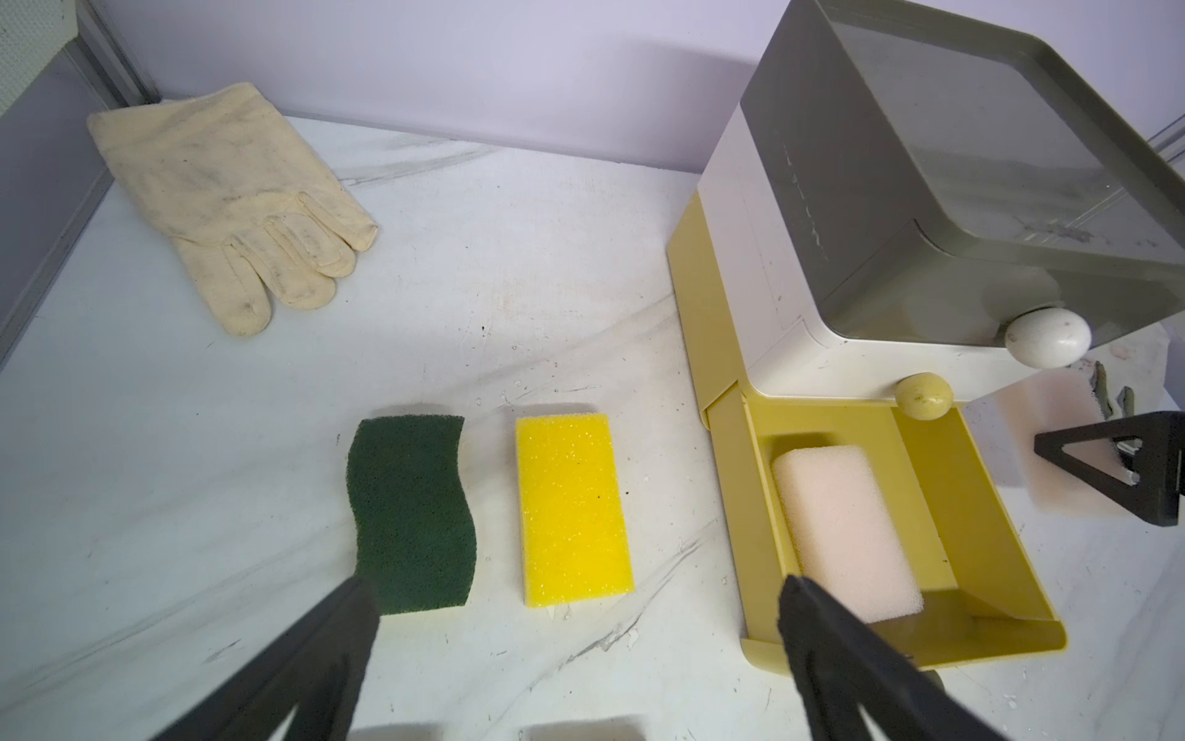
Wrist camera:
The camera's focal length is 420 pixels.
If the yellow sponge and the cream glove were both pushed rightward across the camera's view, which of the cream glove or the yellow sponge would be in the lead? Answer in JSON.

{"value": "the yellow sponge"}

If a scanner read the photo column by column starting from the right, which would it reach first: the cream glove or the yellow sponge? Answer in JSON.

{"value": "the yellow sponge"}

